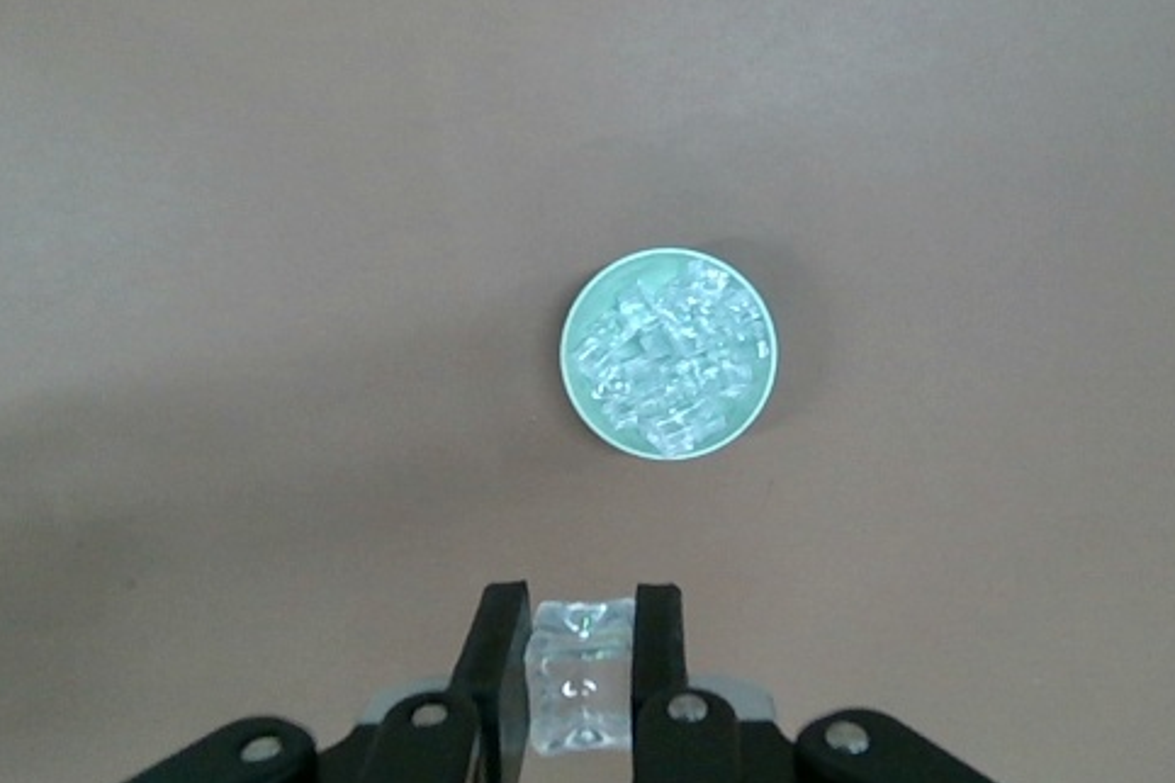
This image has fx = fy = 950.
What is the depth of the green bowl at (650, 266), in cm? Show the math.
Physical span ≈ 13.5 cm
Edge pixels: (560, 355), (777, 355)
Apparent span = 777 - 560 = 217 px
Depth = focal length × physical span / apparent span = 950 × 13.5 / 217 = 59.1 cm
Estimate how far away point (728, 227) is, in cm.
62.2
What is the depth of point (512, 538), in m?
0.66
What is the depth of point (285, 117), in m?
0.62
